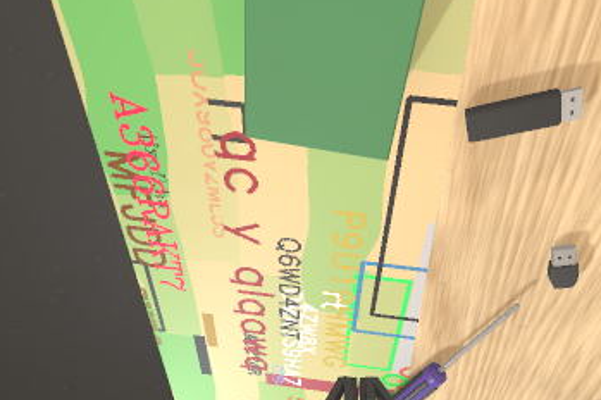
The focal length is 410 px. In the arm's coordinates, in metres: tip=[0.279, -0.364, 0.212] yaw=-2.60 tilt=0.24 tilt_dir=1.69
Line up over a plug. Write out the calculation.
Plug: pixel (524, 114)
Where the gripper would land: (371, 192)
Error right in the picture ≈ 0.066 m
Error up in the picture ≈ 0.053 m
Picture right, in the arm's axes = (cos(yaw), sin(yaw)) = (cos(-2.60), sin(-2.60)) = (-0.857, -0.516)
Picture up, in the arm's axes = (-sin(yaw), cos(yaw)) = (0.516, -0.857)
Move = error right × picture right + error up × picture up = 0.066 × (-0.857, -0.516) + 0.053 × (0.516, -0.857) = (-0.029, -0.079) m
Target = tip + move = (0.279, -0.364) + (-0.029, -0.079) = (0.250, -0.443) m
Length of the move = √((-0.029)² + (-0.079)²) = 0.084 m
Lined up to begin with (within 0.02 m)? 0.084 ≥ 0.02, so no
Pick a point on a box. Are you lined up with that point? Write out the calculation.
Box: pixel (329, 30)
Where the gripper would land: (371, 192)
Error right in the picture ≈ -0.017 m
Error up in the picture ≈ 0.093 m
Picture right, in the arm's axes = (cos(yaw), sin(yaw)) = (cos(-2.60), sin(-2.60)) = (-0.857, -0.516)
Picture up, in the arm's axes = (-sin(yaw), cos(yaw)) = (0.516, -0.857)
Move = error right × picture right + error up × picture up = -0.017 × (-0.857, -0.516) + 0.093 × (0.516, -0.857) = (0.063, -0.071) m
Target = tip + move = (0.279, -0.364) + (0.063, -0.071) = (0.342, -0.435) m
Length of the move = √(0.063² + (-0.071)²) = 0.095 m
Lined up (within 0.02 m)? 0.095 ≥ 0.02, so no
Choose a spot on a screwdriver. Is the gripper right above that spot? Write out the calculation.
Screwdriver: pixel (436, 373)
Where the gripper would land: (371, 192)
Error right in the picture ≈ 0.057 m
Error up in the picture ≈ -0.142 m
Picture right, in the arm's axes = (cos(yaw), sin(yaw)) = (cos(-2.60), sin(-2.60)) = (-0.857, -0.516)
Picture up, in the arm's axes = (-sin(yaw), cos(yaw)) = (0.516, -0.857)
Move = error right × picture right + error up × picture up = 0.057 × (-0.857, -0.516) + (-0.142) × (0.516, -0.857) = (-0.122, 0.092) m
Target = tip + move = (0.279, -0.364) + (-0.122, 0.092) = (0.157, -0.272) m
Length of the move = √((-0.122)² + 0.092²) = 0.153 m
Lined up (within 0.02 m)? 0.153 ≥ 0.02, so no
